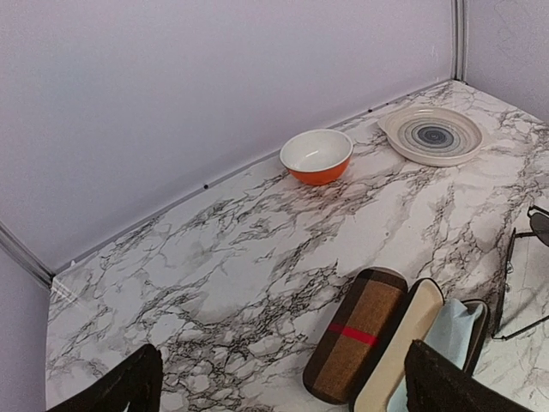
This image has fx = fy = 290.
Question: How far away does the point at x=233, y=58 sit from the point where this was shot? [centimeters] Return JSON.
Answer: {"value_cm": 46.0}

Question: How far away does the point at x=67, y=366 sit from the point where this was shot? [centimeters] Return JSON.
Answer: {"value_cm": 33.1}

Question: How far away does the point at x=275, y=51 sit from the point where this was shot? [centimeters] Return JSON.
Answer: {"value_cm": 48.0}

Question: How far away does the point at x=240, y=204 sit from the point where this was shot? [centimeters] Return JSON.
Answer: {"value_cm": 49.0}

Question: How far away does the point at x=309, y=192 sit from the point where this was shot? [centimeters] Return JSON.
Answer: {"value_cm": 46.7}

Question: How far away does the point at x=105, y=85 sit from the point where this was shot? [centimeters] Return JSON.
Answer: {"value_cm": 39.1}

